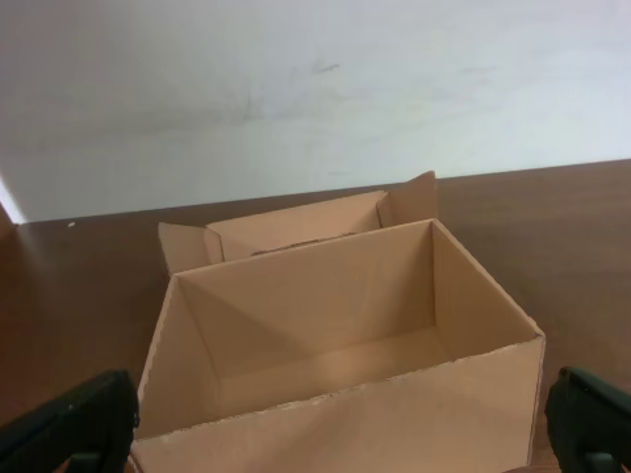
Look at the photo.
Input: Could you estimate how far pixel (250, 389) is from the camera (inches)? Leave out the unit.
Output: 13.0
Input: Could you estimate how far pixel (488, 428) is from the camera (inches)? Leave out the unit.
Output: 8.4
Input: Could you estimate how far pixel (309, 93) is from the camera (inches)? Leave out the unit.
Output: 22.5
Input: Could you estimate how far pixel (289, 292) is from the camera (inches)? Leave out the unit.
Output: 12.5
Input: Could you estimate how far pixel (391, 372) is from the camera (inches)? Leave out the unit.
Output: 12.5
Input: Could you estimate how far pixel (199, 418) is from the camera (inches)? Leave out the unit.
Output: 10.7
